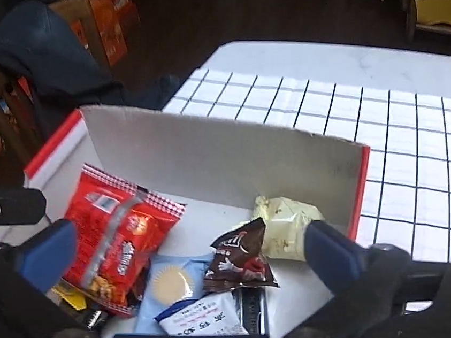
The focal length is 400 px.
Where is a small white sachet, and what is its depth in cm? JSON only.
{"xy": [204, 322], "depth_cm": 27.1}
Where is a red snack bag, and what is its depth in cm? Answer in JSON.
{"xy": [115, 239], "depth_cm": 29.8}
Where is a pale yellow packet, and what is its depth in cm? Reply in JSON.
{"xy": [284, 223], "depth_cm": 31.2}
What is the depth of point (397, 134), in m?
0.428
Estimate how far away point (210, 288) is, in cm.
28.7
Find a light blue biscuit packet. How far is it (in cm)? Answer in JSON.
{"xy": [172, 284], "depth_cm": 31.1}
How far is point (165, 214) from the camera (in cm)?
30.7
